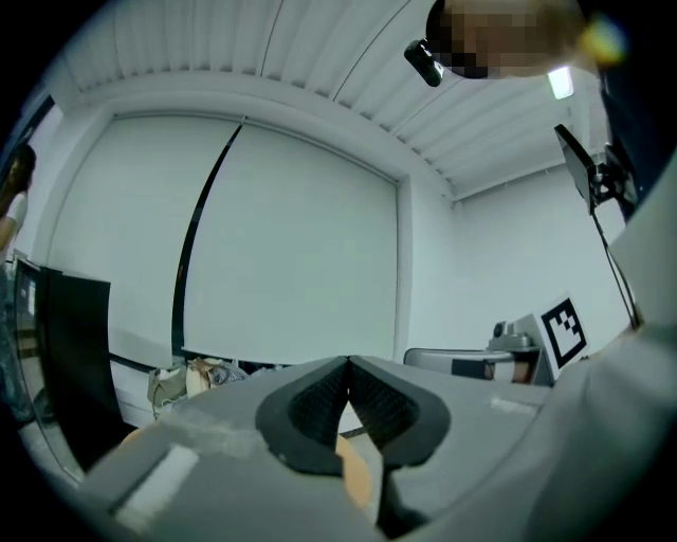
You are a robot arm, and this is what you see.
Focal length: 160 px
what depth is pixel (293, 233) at Approximately 109.6 centimeters.
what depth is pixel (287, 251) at Approximately 107.0 centimeters.
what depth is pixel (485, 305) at Approximately 139.0 centimeters.
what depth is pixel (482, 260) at Approximately 147.6 centimeters.
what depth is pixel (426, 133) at Approximately 114.2 centimeters.
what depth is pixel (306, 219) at Approximately 114.0 centimeters.
